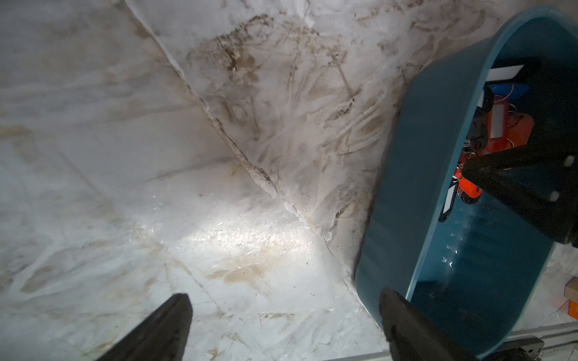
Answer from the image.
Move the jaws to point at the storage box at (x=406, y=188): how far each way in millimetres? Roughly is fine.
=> right by 88 / up by 20
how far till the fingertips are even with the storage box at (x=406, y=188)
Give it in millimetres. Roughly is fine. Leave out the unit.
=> 70
